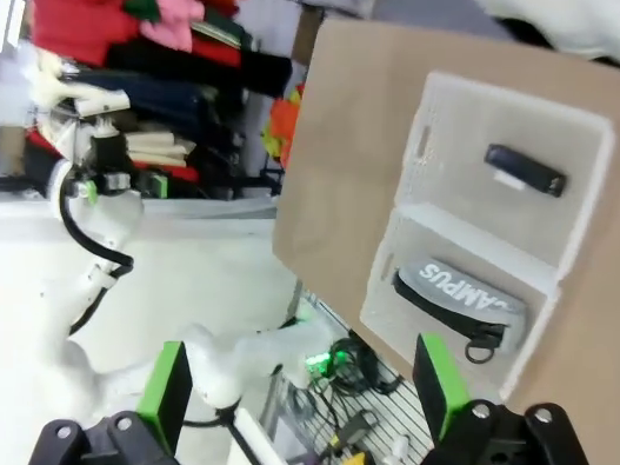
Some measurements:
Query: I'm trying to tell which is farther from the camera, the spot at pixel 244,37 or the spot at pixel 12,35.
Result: The spot at pixel 12,35.
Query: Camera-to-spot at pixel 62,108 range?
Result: Approximately 1572mm.
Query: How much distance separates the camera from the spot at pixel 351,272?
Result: Approximately 861mm.
